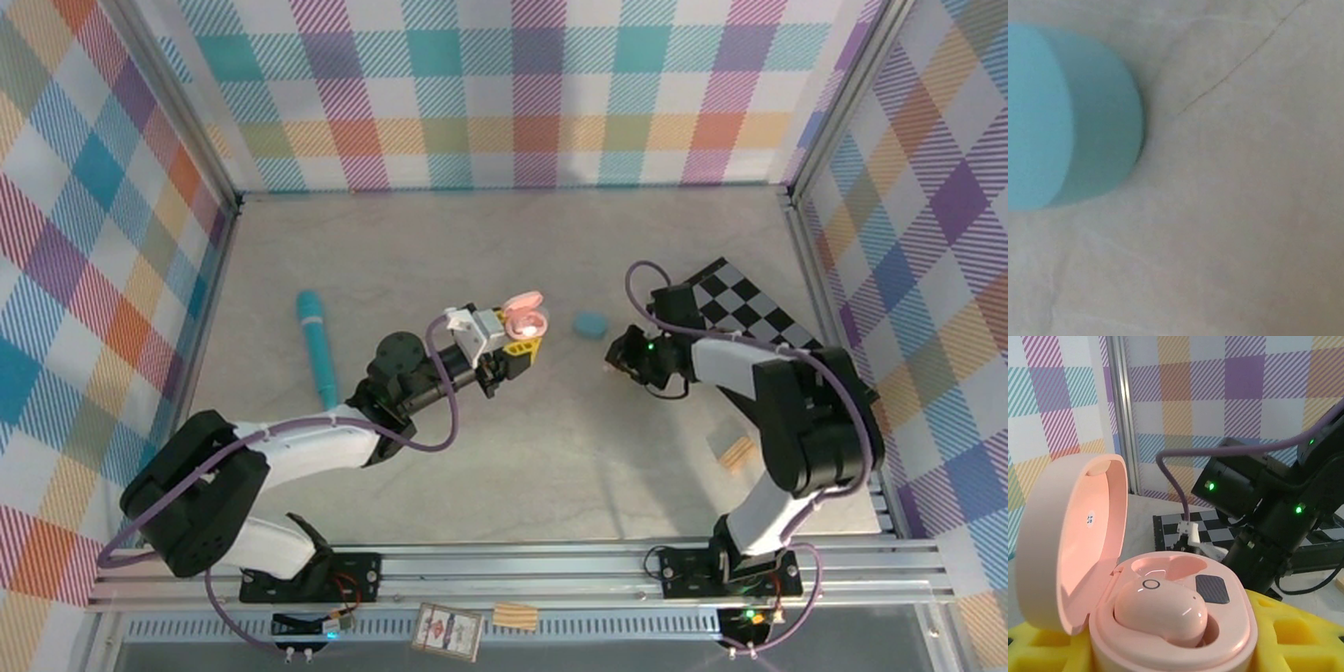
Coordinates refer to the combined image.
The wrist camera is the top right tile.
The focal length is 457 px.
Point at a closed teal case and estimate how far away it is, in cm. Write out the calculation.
Pixel: (1035, 115)
Edge pixels: (1035, 26), (1035, 209)
Span in the image = 209 − 26 = 183 px
Actual span ≈ 3.7 cm
Depth = focal length × actual span / span in the image = 457 × 3.7 / 183 = 9.2 cm
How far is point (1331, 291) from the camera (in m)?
0.091
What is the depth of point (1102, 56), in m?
0.098
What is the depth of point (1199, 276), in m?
0.109
